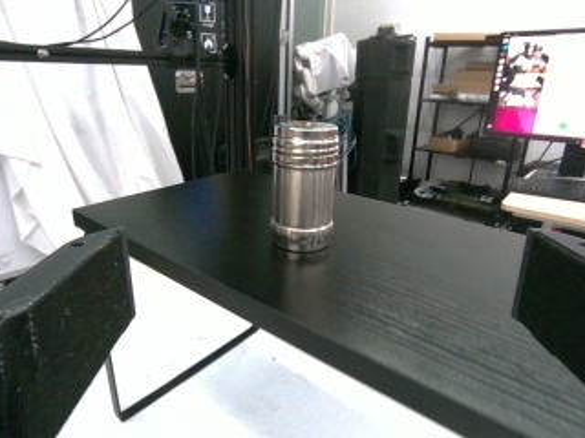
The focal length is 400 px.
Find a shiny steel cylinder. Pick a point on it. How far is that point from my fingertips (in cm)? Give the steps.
Where the fingertips would meet: at (316, 240), depth ≈ 11.2 cm
Shiny steel cylinder: at (306, 143), depth ≈ 23.3 cm
Ahead = object depth - fingertip depth = 23.3 - 11.2 = 12.1 cm
Right of the fingertips ≈ 0.4 cm
Down from the fingertips ≈ -5.0 cm
Straight-line distance = sqrt(ahead^2 + right^2 + down^2) = sqrt(12.1^2 + 0.4^2 + (-5.0)^2) = 13.1 cm
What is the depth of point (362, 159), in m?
2.48
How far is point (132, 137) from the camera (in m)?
1.85
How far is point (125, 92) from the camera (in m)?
1.79
